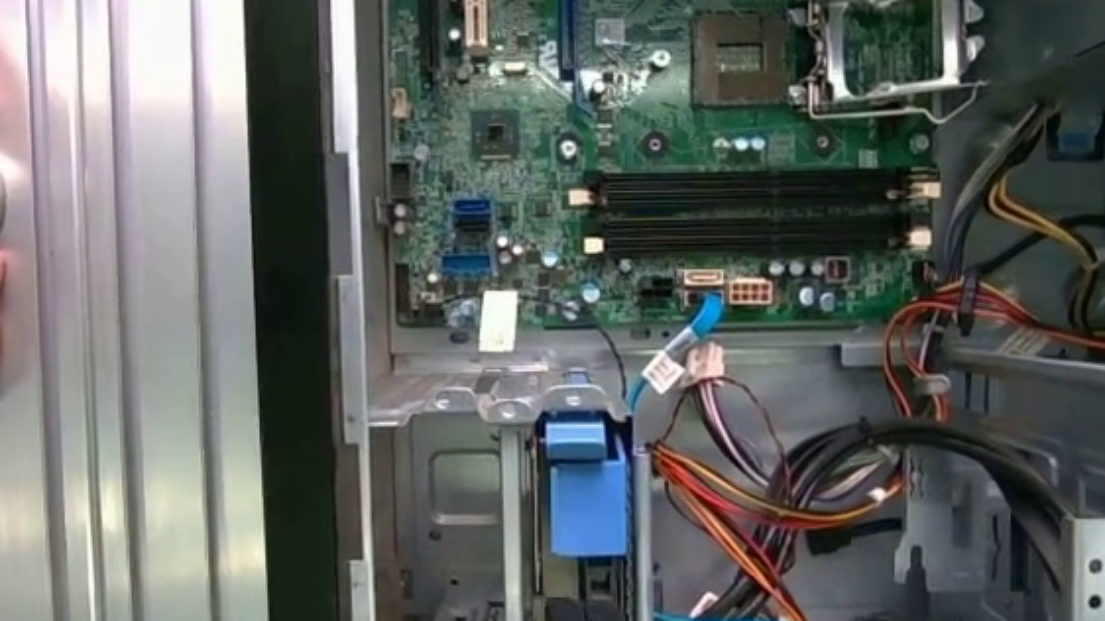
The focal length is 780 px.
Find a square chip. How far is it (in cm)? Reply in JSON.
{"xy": [738, 50], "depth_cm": 34.8}
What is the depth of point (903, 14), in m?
0.35
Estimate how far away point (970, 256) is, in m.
0.36
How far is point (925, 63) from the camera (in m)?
0.35
